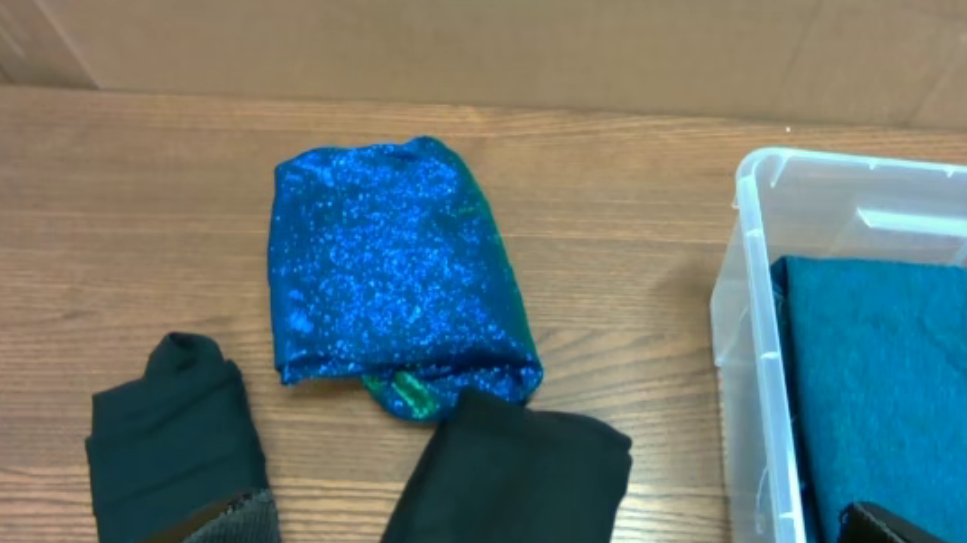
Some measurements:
> In this image, is the sparkly blue garment located at (397,307) narrower than 8 cm?
no
> Distance of the sparkly blue garment located at (397,307) from the lens? A rough figure will do.
about 39 cm
